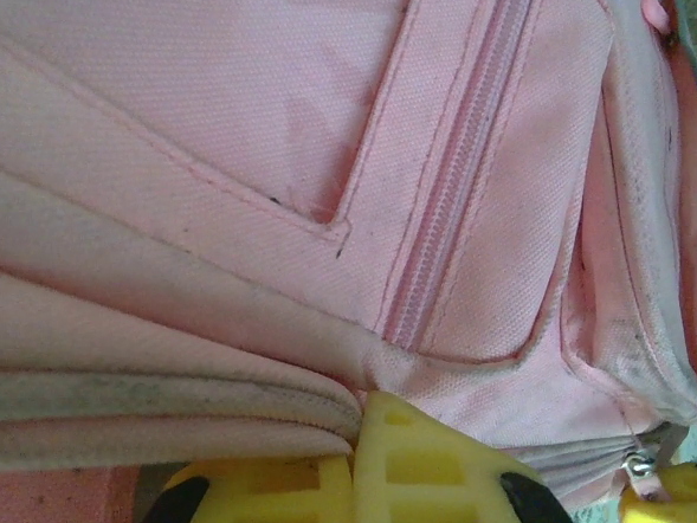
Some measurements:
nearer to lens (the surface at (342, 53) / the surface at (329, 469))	the surface at (329, 469)
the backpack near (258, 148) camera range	79 mm
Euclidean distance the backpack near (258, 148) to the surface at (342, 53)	28 mm
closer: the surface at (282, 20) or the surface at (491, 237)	the surface at (282, 20)
